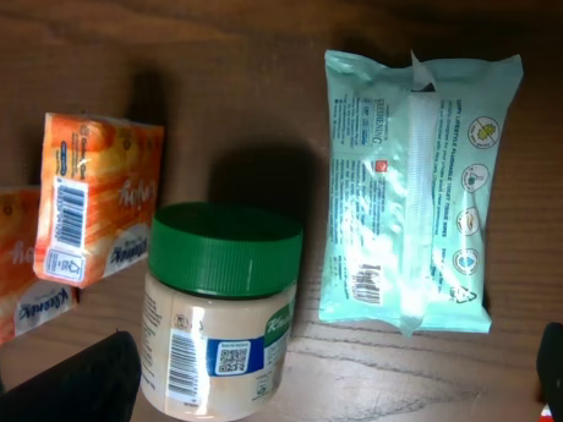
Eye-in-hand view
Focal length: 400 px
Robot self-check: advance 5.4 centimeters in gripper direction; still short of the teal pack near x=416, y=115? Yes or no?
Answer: Yes.
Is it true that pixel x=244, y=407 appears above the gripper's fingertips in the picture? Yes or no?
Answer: No.
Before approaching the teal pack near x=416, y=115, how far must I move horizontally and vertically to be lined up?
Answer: Right 3.5 centimeters, up 4.2 centimeters.
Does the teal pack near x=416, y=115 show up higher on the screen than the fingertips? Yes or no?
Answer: Yes.
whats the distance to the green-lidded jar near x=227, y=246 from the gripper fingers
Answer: 7.0 centimeters.
